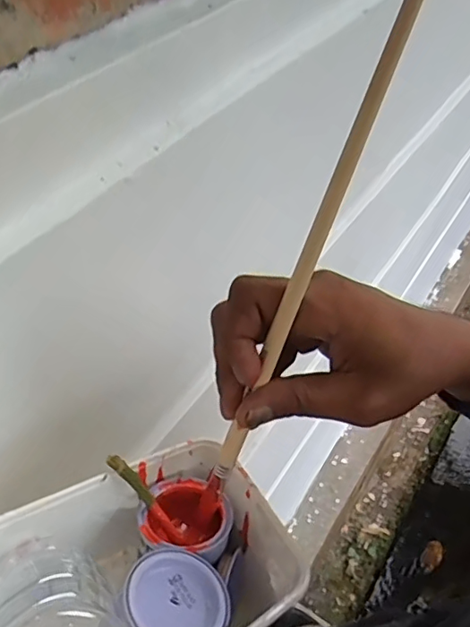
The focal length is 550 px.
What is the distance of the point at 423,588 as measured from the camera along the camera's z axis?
164.8 cm

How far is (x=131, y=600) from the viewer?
0.262 meters

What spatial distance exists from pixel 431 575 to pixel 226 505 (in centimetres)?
167.0

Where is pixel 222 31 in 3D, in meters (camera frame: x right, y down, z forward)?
(-0.009, -0.208, 0.432)

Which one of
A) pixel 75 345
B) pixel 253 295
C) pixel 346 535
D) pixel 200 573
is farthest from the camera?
pixel 346 535

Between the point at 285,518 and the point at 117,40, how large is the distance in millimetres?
1324

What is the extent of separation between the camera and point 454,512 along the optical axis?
5.814 feet

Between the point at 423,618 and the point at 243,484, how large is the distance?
0.973ft

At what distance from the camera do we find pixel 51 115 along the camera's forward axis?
1.039 feet

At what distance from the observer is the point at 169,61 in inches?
15.49

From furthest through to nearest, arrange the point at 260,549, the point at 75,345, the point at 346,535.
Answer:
1. the point at 346,535
2. the point at 75,345
3. the point at 260,549

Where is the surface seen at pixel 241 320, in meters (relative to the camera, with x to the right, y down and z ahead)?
(0.003, 0.004, 0.257)

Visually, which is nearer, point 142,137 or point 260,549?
point 260,549

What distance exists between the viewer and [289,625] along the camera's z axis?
1.222 meters

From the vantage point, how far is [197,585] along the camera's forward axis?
0.947ft

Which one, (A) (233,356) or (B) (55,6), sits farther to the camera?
(B) (55,6)

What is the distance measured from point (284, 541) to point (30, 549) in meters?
0.142

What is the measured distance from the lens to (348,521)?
1.569m

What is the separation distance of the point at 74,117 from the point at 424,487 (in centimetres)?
179.1

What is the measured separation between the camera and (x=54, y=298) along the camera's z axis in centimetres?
46.9

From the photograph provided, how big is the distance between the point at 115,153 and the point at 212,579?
26.8 centimetres

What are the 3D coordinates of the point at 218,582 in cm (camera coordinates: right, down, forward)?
(-0.9, 14.8, 28.8)

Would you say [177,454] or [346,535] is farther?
[346,535]
